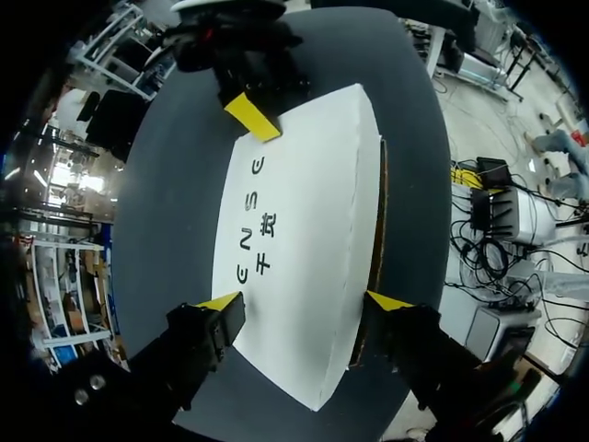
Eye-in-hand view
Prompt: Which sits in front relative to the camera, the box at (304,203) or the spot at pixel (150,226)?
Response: the box at (304,203)

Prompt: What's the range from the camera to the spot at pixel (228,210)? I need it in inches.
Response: 6.2 in

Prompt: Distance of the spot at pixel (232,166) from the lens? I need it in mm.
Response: 170 mm

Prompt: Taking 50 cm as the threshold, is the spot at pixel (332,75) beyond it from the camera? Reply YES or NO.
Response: NO

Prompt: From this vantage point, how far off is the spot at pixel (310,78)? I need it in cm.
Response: 21.3 cm

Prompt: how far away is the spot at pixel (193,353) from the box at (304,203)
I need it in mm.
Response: 90 mm

